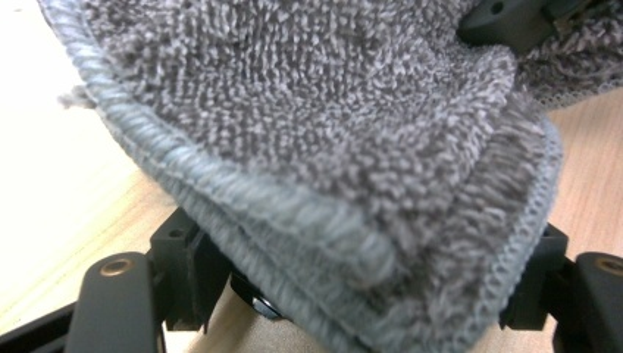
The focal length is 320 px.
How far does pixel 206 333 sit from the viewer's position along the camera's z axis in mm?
91

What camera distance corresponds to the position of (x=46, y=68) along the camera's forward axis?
0.479ft

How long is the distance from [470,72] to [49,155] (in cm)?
14.8

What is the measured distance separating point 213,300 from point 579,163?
0.139m

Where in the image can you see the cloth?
(331, 133)

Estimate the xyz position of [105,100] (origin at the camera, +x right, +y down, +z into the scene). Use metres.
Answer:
(-0.040, -0.015, 0.062)

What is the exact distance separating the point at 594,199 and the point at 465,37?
0.084m

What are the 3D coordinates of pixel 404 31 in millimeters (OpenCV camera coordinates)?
(24, -38, 82)

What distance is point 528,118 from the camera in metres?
0.067

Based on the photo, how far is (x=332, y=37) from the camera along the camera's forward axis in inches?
3.12

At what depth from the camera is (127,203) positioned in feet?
0.368

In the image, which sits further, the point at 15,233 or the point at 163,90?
the point at 15,233

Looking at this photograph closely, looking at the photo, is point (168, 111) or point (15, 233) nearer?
point (168, 111)

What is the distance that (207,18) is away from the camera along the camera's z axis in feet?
0.231

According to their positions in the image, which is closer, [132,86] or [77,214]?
[132,86]

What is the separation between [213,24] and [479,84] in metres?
0.061

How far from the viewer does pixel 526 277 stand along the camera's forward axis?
0.061 m

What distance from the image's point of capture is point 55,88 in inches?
5.50
